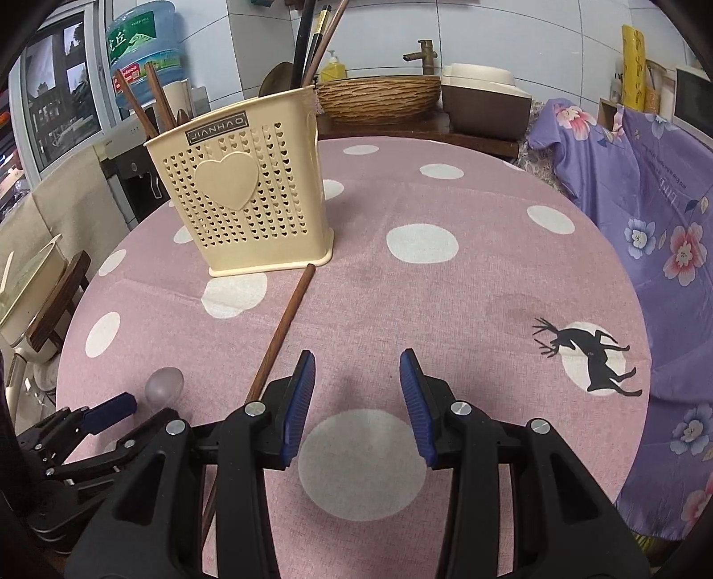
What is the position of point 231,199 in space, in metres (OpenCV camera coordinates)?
(-0.101, -0.071, 0.195)

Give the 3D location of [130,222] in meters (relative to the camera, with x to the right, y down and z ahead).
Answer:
(-0.883, -0.252, 0.774)

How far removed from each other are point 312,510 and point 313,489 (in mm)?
13

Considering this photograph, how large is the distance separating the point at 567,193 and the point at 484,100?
0.30 metres

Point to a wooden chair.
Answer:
(58,303)

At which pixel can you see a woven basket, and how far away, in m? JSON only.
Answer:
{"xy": [379, 95], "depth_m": 0.567}

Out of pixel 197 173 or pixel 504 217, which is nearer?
pixel 197 173

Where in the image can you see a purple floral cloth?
[669,214]

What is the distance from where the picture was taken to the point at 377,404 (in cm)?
15.2

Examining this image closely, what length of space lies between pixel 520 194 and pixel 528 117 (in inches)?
14.46

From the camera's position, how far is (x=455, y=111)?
1.704 feet

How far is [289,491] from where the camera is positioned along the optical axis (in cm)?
11.7

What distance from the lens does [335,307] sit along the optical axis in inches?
8.30

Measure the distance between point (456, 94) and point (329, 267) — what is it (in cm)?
54.5

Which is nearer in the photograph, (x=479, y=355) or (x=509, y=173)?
(x=479, y=355)

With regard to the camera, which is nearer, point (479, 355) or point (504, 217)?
point (479, 355)

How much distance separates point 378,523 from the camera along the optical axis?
0.333 ft

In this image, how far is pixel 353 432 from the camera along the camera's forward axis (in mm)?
142

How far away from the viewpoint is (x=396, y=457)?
0.421 ft

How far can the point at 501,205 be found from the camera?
0.986 feet
